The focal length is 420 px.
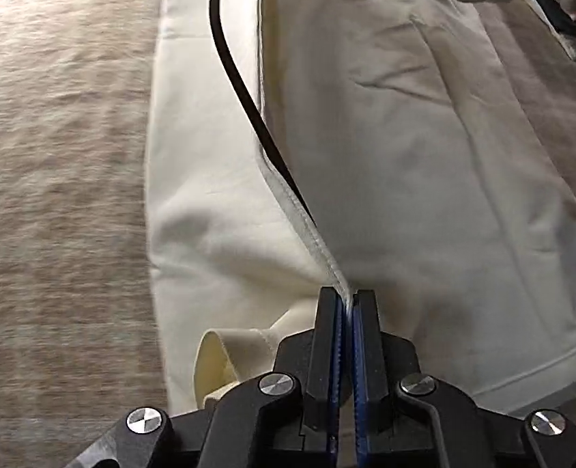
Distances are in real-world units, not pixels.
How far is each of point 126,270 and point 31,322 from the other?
0.164 feet

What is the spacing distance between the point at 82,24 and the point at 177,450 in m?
0.26

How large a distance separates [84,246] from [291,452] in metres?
0.14

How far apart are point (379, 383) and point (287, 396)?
0.063 feet

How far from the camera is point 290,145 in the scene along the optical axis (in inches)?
8.17

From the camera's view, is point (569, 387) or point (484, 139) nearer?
point (569, 387)

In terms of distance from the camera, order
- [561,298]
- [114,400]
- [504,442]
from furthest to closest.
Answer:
[561,298] > [114,400] > [504,442]

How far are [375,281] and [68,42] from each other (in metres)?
0.23

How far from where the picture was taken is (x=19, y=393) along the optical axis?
0.453 ft

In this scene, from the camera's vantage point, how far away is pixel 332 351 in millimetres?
98

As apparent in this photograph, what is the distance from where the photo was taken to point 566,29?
12.77 inches

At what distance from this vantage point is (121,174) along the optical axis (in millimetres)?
189

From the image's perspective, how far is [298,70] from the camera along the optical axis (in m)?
0.23

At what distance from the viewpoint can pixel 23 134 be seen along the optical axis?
186mm

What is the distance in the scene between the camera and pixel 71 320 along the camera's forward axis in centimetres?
15.6

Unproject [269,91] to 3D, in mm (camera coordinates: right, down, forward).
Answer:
(-11, -78, 221)

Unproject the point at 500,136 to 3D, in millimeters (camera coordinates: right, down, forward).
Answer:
(146, -67, 258)

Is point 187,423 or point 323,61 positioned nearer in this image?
point 187,423

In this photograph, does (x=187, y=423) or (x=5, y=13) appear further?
(x=5, y=13)

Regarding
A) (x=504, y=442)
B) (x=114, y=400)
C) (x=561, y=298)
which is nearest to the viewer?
(x=504, y=442)

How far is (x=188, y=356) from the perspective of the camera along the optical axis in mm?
154

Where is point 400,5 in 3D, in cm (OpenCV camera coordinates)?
(8.7, -18.3, 29.0)

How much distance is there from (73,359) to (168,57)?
6.40 inches
